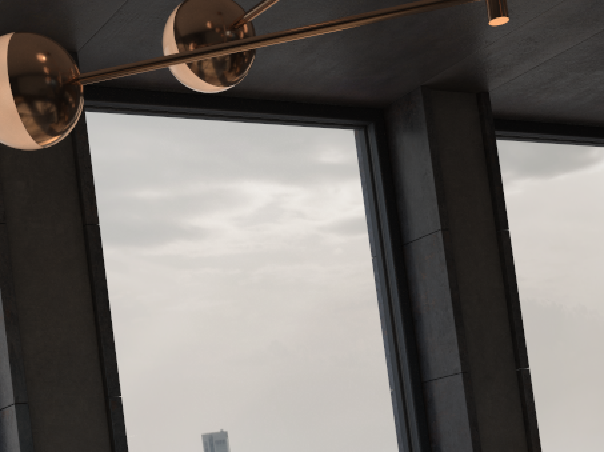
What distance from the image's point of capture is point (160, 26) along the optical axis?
4116mm

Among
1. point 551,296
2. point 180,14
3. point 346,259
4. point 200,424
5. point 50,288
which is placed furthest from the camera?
point 551,296

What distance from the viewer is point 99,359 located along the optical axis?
3963 millimetres

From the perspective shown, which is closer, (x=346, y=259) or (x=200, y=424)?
(x=200, y=424)

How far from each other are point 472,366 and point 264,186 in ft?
3.70

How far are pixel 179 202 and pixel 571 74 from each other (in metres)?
1.80

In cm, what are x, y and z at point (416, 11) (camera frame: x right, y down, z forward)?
(18, -33, 193)

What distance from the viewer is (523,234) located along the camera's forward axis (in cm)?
563

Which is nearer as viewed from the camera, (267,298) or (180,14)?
(180,14)

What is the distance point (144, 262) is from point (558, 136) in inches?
92.9

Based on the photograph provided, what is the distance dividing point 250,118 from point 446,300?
3.58 ft

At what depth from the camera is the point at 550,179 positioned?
19.1ft

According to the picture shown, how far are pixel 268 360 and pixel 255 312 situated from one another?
197 mm

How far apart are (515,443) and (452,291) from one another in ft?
2.28

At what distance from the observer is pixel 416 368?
16.4 feet

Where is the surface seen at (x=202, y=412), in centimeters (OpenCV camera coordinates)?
(-38, 70, 443)

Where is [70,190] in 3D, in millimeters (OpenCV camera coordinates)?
(-792, -121, 4082)

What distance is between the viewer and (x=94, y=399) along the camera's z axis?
3.91 metres

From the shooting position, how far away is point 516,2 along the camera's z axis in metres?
4.39

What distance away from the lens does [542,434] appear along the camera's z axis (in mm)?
5369

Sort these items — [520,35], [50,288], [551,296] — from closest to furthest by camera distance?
1. [50,288]
2. [520,35]
3. [551,296]

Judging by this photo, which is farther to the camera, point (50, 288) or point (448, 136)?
point (448, 136)

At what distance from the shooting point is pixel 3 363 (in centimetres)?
380
